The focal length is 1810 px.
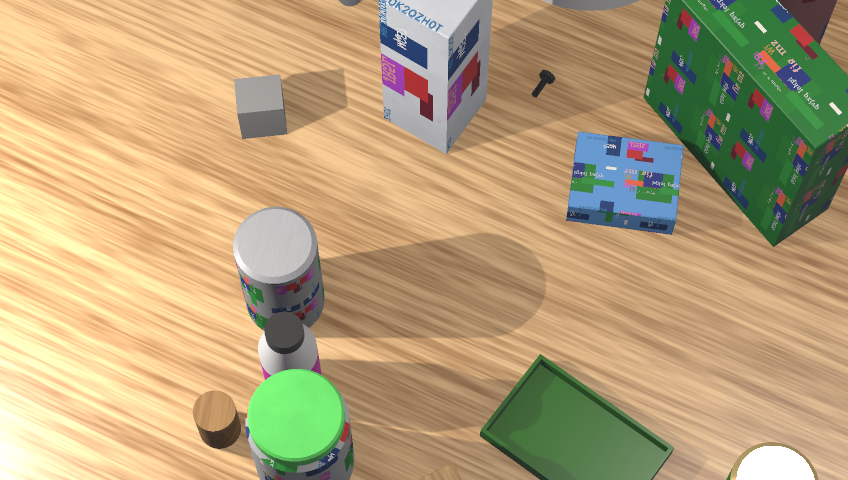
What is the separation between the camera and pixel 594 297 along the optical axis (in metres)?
1.524

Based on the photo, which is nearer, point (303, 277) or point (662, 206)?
point (303, 277)

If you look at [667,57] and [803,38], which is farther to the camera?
[667,57]

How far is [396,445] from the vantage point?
1471mm

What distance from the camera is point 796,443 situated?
4.827ft

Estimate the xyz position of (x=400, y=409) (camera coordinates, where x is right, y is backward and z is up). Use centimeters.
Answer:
(-1.9, -148.4, -13.9)

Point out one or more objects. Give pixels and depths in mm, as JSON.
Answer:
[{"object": "tray", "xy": [571, 431], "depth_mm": 1472}, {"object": "can", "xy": [279, 265], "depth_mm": 1403}]

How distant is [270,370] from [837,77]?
49.4 centimetres

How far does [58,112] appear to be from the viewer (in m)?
1.596

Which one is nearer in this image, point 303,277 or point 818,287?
point 303,277

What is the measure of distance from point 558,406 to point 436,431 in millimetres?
102

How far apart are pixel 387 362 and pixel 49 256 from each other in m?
0.305

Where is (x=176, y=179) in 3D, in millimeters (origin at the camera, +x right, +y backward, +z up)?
(-215, -1569, 53)

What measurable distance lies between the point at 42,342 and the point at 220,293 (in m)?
0.153

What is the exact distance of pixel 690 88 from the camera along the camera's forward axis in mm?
1504

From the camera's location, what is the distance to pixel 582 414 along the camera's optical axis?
1.478 metres

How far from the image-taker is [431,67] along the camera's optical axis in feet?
4.774

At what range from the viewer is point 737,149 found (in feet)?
4.896
